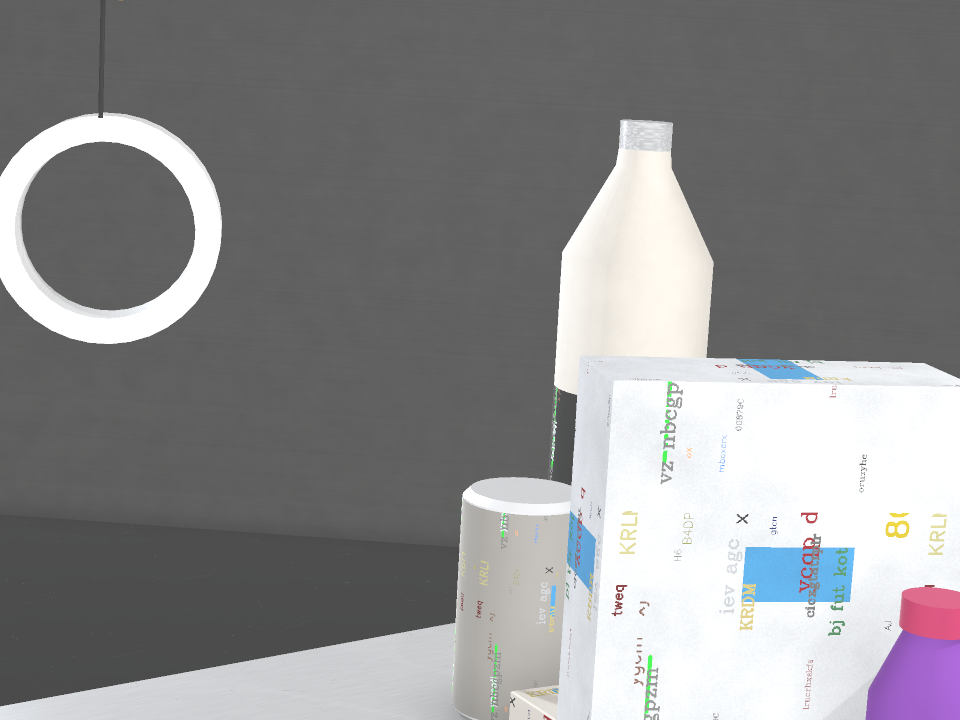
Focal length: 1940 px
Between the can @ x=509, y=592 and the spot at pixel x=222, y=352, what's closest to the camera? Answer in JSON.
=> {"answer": "can @ x=509, y=592"}
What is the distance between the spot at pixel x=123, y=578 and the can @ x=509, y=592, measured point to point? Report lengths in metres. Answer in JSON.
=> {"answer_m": 2.85}
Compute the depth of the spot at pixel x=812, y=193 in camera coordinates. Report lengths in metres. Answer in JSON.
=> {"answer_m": 3.92}
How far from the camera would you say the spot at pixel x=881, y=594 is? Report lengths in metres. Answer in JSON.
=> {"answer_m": 0.84}
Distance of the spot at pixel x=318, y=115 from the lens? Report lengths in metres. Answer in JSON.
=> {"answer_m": 3.96}
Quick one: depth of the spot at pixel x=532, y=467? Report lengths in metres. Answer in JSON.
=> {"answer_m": 4.05}
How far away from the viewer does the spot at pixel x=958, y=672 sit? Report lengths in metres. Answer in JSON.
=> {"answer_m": 0.78}
